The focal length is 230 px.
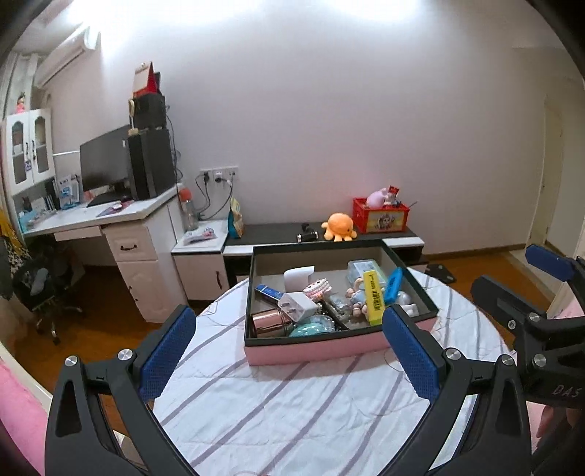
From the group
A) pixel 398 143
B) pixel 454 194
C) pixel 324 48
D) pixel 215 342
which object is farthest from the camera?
pixel 454 194

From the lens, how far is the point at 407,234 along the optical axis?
1.29 m

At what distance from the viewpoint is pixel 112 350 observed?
3.084ft

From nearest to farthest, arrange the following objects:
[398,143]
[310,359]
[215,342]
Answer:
1. [310,359]
2. [215,342]
3. [398,143]

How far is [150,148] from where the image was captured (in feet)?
3.12

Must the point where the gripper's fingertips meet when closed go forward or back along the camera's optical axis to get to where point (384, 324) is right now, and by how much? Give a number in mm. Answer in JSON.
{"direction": "back", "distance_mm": 24}

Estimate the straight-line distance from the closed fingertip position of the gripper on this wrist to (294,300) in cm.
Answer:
16.9

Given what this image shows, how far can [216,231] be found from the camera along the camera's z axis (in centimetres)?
129.0

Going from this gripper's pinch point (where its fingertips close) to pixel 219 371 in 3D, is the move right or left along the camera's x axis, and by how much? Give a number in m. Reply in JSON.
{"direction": "left", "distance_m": 0.090}

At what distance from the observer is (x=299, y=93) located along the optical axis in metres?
1.13

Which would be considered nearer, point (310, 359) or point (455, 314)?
point (310, 359)

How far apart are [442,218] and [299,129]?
4.376 feet

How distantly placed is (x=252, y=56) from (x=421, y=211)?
1.60 m

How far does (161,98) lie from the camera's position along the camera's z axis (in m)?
0.96

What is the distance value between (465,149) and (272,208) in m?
1.63

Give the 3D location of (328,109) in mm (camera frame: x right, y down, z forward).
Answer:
(250, -793, 1180)

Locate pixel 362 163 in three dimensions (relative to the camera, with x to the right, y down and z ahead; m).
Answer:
(0.487, -0.498, 1.342)

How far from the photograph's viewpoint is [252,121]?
119.7 centimetres

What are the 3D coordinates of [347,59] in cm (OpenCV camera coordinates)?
(37.6, -112.5, 102.2)

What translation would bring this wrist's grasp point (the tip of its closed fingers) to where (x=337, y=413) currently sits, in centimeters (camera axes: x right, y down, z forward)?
(6.0, 16.8, 7.3)

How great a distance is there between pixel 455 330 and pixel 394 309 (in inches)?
12.45

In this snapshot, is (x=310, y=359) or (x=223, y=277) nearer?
(x=310, y=359)

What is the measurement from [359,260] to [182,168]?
127.6 centimetres

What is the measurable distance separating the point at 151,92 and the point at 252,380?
4.432ft

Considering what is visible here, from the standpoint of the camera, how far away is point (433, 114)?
116.7 cm

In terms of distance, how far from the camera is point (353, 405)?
0.21 meters

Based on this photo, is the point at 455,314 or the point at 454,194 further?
the point at 454,194
